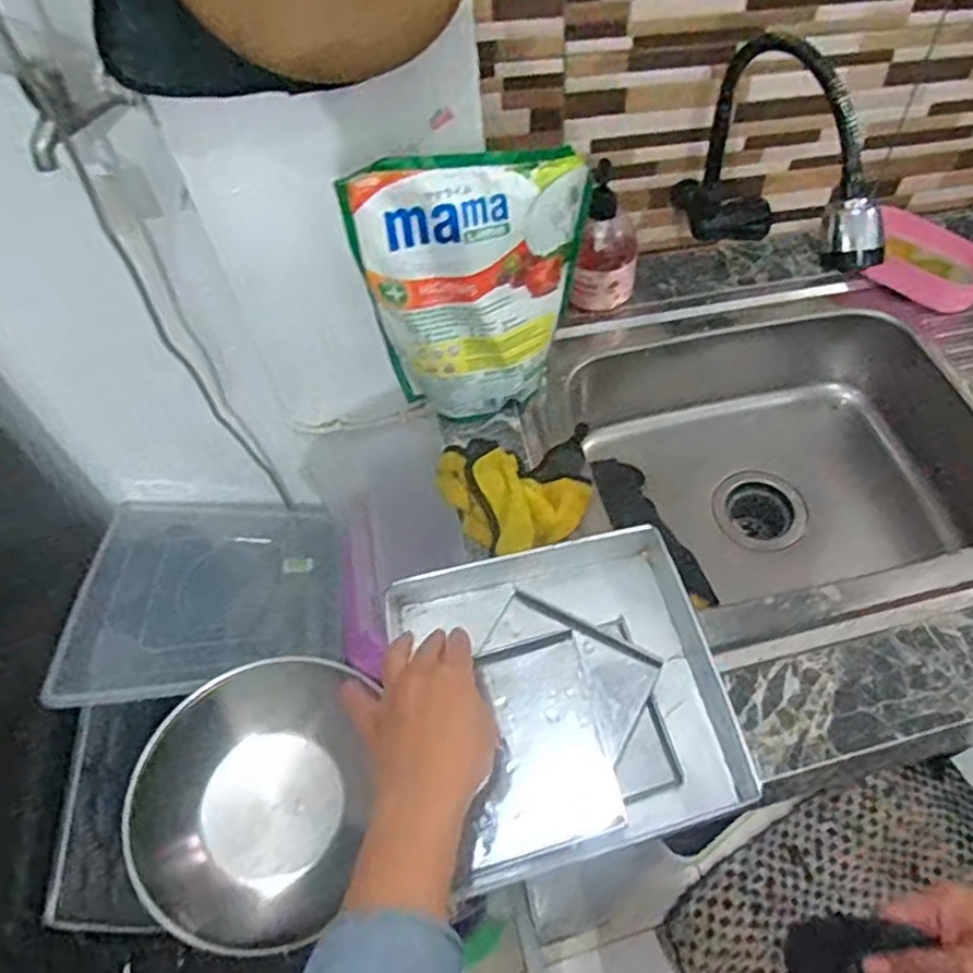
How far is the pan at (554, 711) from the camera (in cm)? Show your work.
Edges: (527, 551), (609, 853)
True span ≈ 24.0 cm
Span in pixels = √((609 − 527)² + (853 − 551)²) = 313 px
Focal length ≈ 740 px
Distance from the camera = focal length × true span ÷ span in pixels = 740 × 24.0 ÷ 313 = 56.7 cm
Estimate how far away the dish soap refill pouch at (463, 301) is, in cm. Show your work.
Edges: (461, 155), (461, 422)
True span ≈ 23.7 cm
Span in pixels = 422 − 155 = 267 px
Distance from the camera = focal length × true span ÷ span in pixels = 740 × 23.7 ÷ 267 = 65.7 cm
